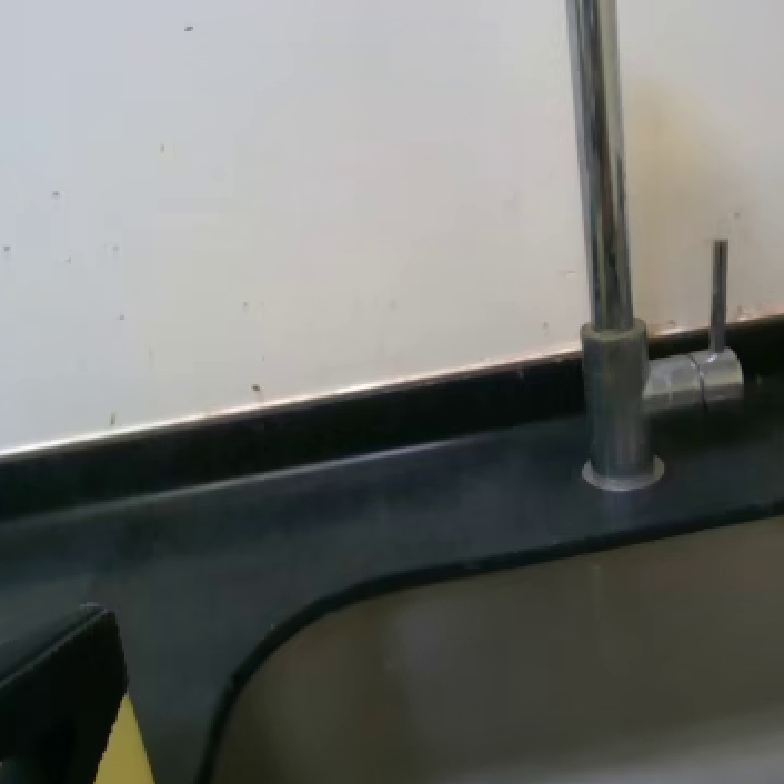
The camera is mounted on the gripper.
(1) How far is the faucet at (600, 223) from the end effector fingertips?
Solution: 0.337 m
